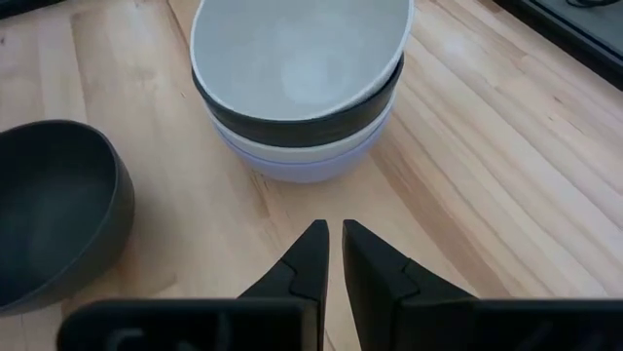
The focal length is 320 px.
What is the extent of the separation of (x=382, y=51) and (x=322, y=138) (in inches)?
3.19

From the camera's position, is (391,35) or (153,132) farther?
(153,132)

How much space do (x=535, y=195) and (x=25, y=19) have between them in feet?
2.237

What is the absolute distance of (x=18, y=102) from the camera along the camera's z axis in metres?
0.369

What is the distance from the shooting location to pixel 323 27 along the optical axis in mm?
251

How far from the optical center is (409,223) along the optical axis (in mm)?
269

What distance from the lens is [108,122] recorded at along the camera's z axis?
342 millimetres

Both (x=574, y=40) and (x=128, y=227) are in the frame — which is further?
(x=574, y=40)

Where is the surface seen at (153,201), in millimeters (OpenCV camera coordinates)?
(-146, 22, 294)

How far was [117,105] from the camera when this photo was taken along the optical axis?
354 millimetres

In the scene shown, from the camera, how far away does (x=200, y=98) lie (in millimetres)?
352

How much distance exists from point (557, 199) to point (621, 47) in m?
0.210

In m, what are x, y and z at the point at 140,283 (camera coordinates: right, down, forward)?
(-0.138, 0.086, 0.257)

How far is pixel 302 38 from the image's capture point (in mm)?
256

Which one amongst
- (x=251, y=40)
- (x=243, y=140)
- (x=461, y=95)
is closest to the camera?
(x=243, y=140)

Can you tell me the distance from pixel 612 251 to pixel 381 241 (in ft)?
0.922

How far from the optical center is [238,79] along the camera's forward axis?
23.5 centimetres
